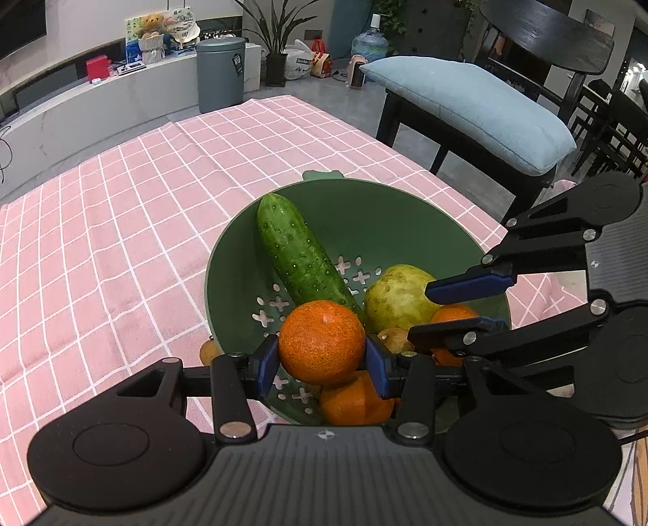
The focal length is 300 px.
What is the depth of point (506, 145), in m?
0.408
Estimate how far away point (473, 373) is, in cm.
8.8
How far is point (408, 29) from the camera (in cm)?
186.1
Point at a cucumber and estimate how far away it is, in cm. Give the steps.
Pixel: (301, 254)
Endpoints: (280, 279), (325, 251)
Size in the image = √((325 - 280)² + (279 - 251)²) = 53 px
Real size ≈ 3.5 cm
Distance = focal length · real size / size in the image = 300 · 3.5 / 53 = 19.8 cm
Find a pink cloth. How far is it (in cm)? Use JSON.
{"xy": [121, 226], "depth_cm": 27.8}
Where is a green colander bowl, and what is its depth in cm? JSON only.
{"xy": [364, 189], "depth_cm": 24.1}
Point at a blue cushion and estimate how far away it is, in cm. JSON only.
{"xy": [465, 105], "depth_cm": 44.0}
